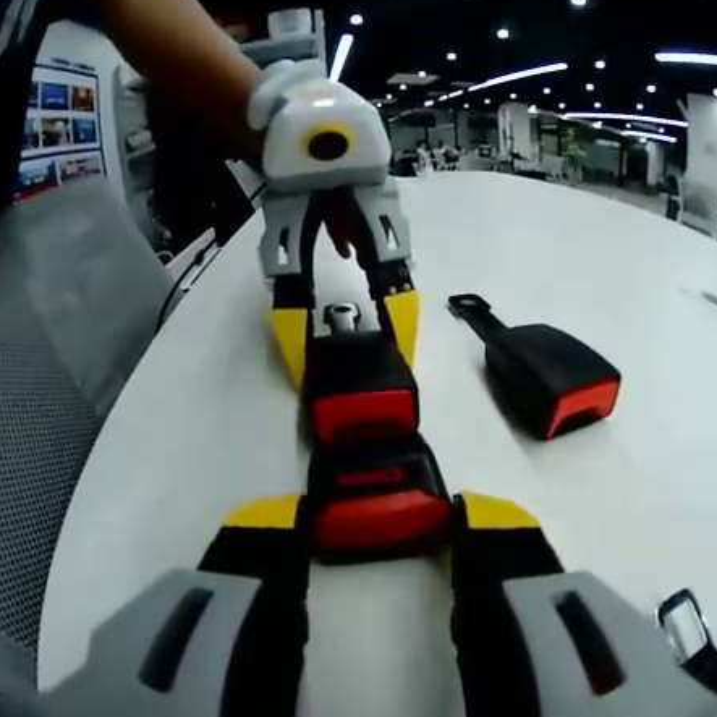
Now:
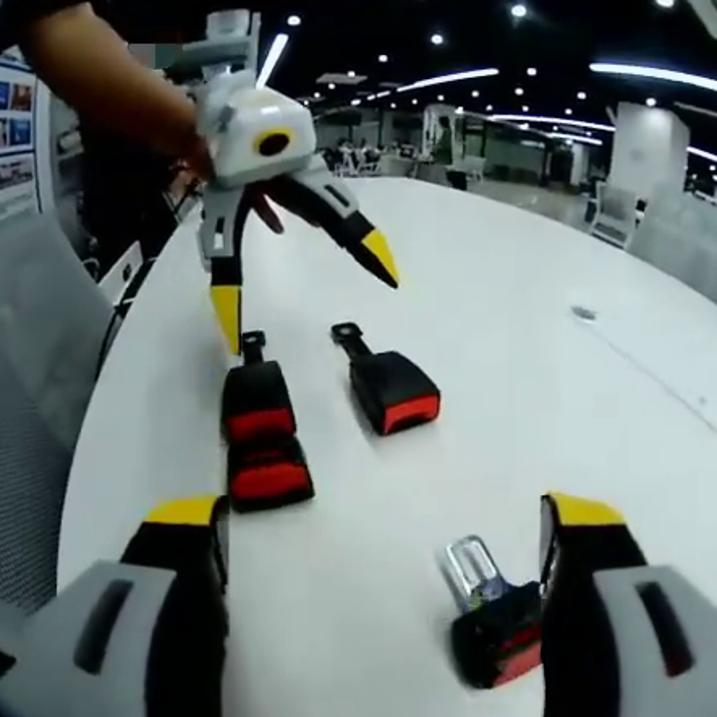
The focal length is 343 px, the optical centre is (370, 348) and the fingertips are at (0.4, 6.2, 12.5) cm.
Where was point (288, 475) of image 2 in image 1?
[420, 507]
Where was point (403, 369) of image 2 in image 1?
[564, 346]
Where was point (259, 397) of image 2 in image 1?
[363, 375]
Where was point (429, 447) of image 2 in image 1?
[606, 456]
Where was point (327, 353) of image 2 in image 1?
[447, 328]
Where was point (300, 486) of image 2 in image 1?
[436, 526]
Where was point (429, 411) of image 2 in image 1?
[605, 404]
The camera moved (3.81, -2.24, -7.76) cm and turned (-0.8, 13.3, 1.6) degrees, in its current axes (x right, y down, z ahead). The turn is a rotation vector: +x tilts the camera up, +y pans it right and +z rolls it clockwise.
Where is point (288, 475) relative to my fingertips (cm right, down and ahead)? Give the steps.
Same point in image 1: (420, 507)
Lens distortion: too large to triangulate
Depth by eye ~ 17.7 cm
Right of the camera ~ -4.5 cm
Down from the camera ~ 7.0 cm
From the fingertips = (right, down, depth) - fingertips = (-4.5, 7.0, 17.7) - (0.4, 6.2, 12.5) = (-4.9, 0.8, 5.2) cm
Would closing now pinch that exact spot? no
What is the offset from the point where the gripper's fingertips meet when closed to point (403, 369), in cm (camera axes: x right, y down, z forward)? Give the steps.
Same point in image 1: (564, 346)
Lens distortion: too large to triangulate
Depth by eye ~ 25.4 cm
Right of the camera = (x - centre x) * depth / focal length = (403 - 370) * 25.4 / 343 = 2.4 cm
Down from the camera = (y - centre y) * depth / focal length = (369 - 348) * 25.4 / 343 = 1.6 cm
From the fingertips = (right, down, depth) - fingertips = (2.4, 1.6, 25.4) - (0.4, 6.2, 12.5) = (2.0, -4.6, 12.9) cm
Would closing now pinch that exact spot? no
